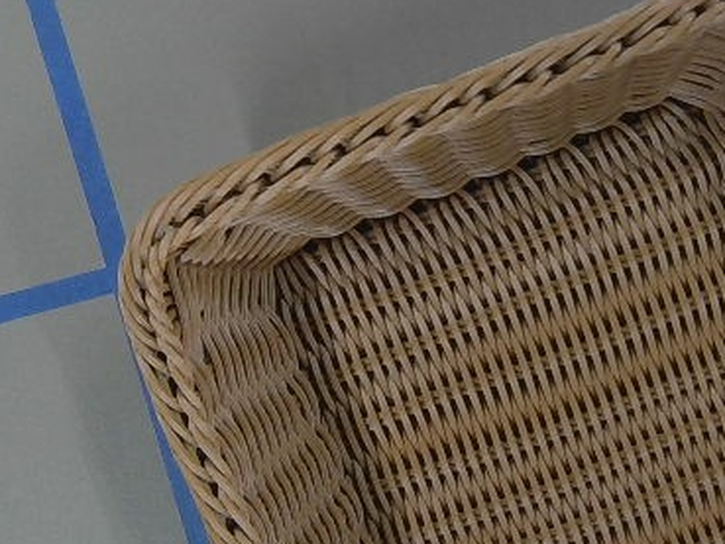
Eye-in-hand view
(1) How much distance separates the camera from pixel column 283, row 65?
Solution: 34.3 centimeters
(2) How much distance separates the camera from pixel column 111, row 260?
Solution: 35.5 centimeters
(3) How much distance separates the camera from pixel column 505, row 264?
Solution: 33.5 centimeters
